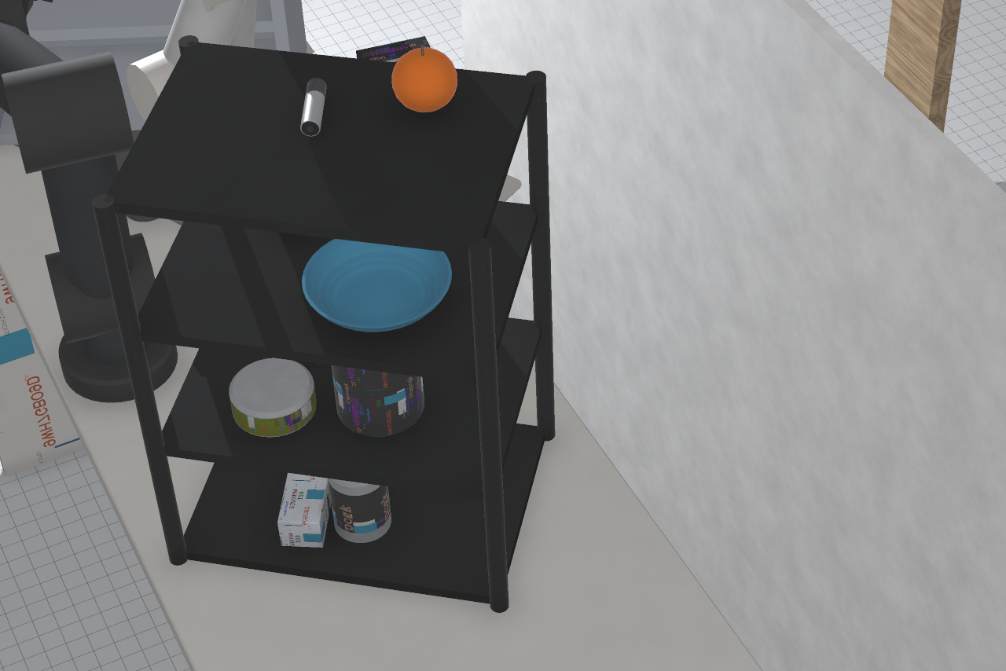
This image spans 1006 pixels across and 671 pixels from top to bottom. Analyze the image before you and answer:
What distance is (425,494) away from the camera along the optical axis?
2294mm

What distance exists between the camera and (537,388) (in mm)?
2310

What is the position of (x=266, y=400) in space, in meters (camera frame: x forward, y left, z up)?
(2.131, 0.234, -0.064)

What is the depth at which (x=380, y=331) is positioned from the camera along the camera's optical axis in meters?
1.986

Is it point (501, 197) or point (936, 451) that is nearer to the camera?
point (936, 451)

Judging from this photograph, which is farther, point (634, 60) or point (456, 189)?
point (634, 60)

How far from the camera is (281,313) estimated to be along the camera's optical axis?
2.039m

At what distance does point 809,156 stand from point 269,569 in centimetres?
73.8

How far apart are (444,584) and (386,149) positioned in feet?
1.615

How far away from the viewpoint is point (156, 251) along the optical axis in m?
2.612

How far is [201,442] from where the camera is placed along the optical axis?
2.141m

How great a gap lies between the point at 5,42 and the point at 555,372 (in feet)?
4.589

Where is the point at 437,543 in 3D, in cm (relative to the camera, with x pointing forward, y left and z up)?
(224.4, 6.8, -21.7)

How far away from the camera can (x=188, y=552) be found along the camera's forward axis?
2.247 m

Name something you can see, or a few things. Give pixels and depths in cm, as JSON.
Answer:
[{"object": "bowl", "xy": [375, 284], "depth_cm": 205.9}, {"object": "can", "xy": [273, 397], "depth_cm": 213.4}]

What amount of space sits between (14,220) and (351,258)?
29.62 inches

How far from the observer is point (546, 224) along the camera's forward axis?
7.047 ft
